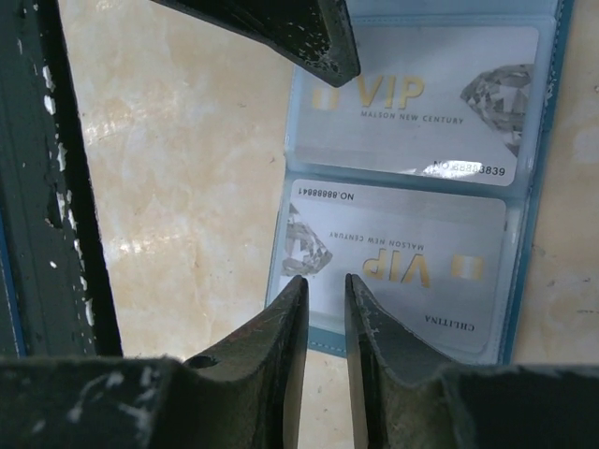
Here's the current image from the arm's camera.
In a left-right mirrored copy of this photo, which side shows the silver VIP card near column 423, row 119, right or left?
left

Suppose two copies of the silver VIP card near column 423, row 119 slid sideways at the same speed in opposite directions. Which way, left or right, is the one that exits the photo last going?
left

